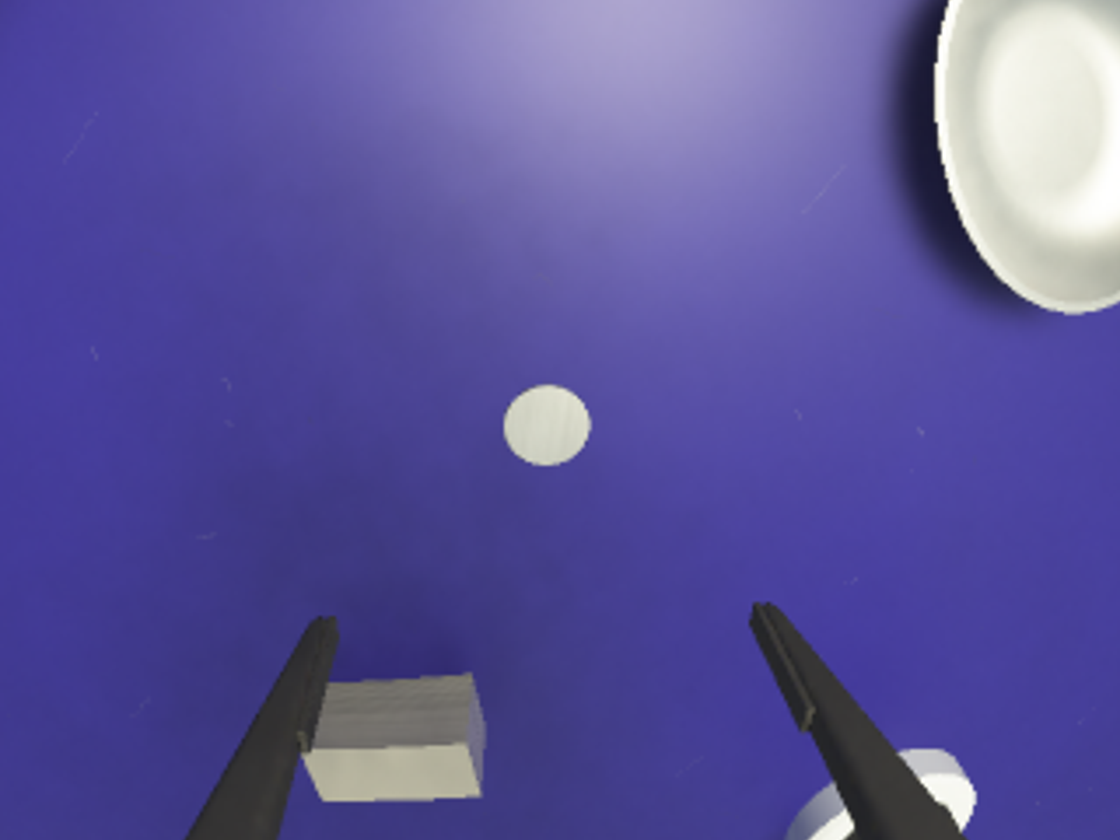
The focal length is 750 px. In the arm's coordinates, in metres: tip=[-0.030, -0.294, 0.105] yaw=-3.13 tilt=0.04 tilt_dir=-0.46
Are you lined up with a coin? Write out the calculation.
Coin: at (547, 425)
Where the gripper would land: (534, 414)
Error right in the picture ≈ 0.004 m
Error up in the picture ≈ -0.003 m
Picture right, in the arm's axes = (cos(yaw), sin(yaw)) = (cos(-3.13), sin(-3.13)) = (-1.000, -0.012)
Picture up, in the arm's axes = (-sin(yaw), cos(yaw)) = (0.012, -1.000)
Move = error right × picture right + error up × picture up = 0.004 × (-1.000, -0.012) + (-0.003) × (0.012, -1.000) = (-0.004, 0.003) m
Goal = tip + move = (-0.030, -0.294) + (-0.004, 0.003) = (-0.034, -0.291) m
Distance to move = √((-0.004)² + 0.003²) = 0.005 m
Lined up (within 0.02 m)? 0.005 < 0.02, so yes
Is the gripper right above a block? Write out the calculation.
Block: at (400, 740)
Where the gripper would land: (534, 414)
Error right in the picture ≈ -0.041 m
Error up in the picture ≈ -0.103 m
Picture right, in the arm's axes = (cos(yaw), sin(yaw)) = (cos(-3.13), sin(-3.13)) = (-1.000, -0.012)
Picture up, in the arm's axes = (-sin(yaw), cos(yaw)) = (0.012, -1.000)
Move = error right × picture right + error up × picture up = -0.041 × (-1.000, -0.012) + (-0.103) × (0.012, -1.000) = (0.040, 0.103) m
Goal = tip + move = (-0.030, -0.294) + (0.040, 0.103) = (0.010, -0.191) m
Distance to move = √(0.040² + 0.103²) = 0.110 m
Lined up (within 0.02 m)? 0.110 ≥ 0.02, so no
